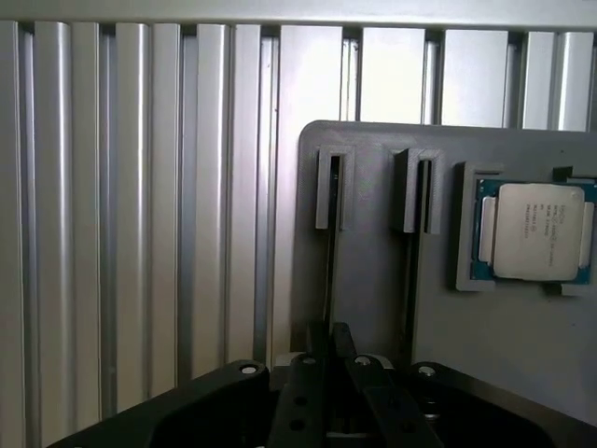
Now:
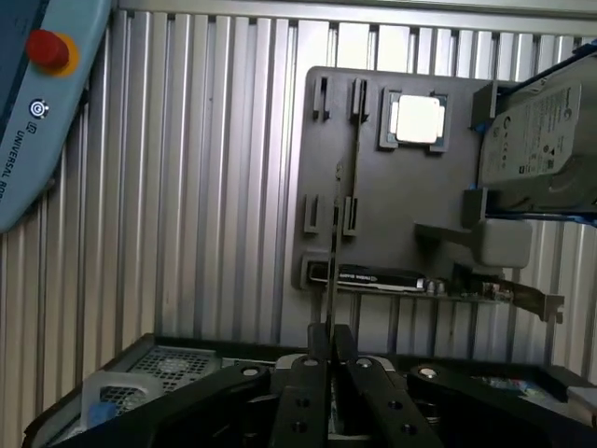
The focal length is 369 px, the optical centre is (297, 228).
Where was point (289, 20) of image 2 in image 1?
[263, 25]
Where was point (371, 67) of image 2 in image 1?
[430, 115]
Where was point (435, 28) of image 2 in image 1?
[559, 31]
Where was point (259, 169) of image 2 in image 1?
[212, 324]
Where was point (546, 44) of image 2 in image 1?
out of view
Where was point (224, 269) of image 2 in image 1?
out of view
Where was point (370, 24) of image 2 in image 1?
[427, 29]
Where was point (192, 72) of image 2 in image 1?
[74, 135]
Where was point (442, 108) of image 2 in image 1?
[590, 207]
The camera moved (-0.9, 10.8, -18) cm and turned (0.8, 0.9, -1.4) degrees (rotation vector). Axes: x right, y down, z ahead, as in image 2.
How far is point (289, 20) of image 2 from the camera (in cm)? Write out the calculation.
In image 1: (263, 25)
Lens distortion: small
With the camera's turn undone = (263, 25) rotated by (-0.8, -0.9, 1.4) degrees = (262, 31)
Parallax in x = 262 - 289 = -27 px
Pixels from centre = 262 - 297 = -35 px
Depth = (focal length * move right - pixels from centre * move ahead) / parallax = (369 * (-0.9) - (-35) * (-18)) / (-27) = (-332.1 - 630) / (-27) = -962.1 / (-27) = 35.6 cm
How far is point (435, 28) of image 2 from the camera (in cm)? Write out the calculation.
In image 1: (559, 31)
Lens distortion: small
With the camera's turn undone = (559, 31) rotated by (-0.8, -0.9, 1.4) degrees = (553, 46)
Parallax in x = 553 - 435 = 118 px
Pixels from centre = 553 - 297 = 256 px
Depth = (focal length * move right - pixels from centre * move ahead) / parallax = (369 * (-0.9) - 256 * (-18)) / 118 = (-332.1 - (-4608)) / 118 = 4275.9 / 118 = 36.2 cm
